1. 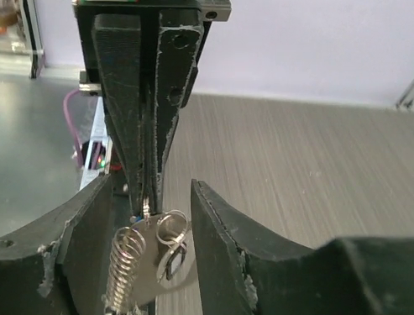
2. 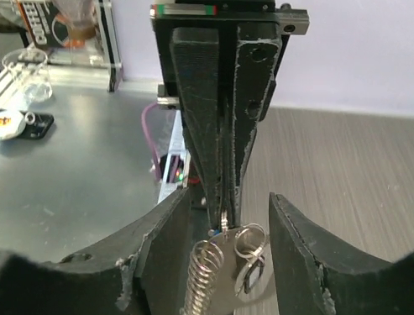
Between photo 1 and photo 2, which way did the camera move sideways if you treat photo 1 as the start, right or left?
Left.
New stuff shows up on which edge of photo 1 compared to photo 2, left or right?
Right.
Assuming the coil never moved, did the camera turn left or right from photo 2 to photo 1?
Right.
